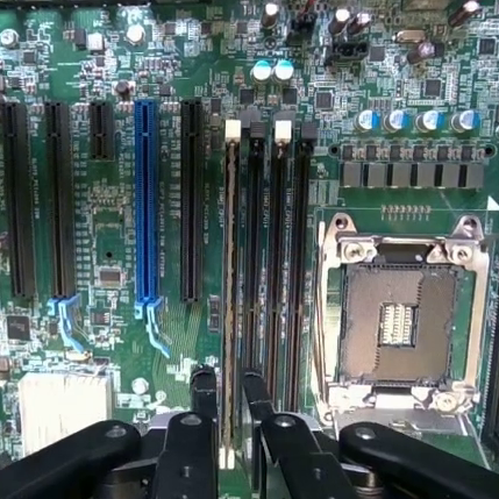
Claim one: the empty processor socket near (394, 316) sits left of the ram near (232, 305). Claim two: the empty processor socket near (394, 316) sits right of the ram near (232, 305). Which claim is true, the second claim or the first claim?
the second claim
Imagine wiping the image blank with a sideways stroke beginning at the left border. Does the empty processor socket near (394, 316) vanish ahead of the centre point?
no
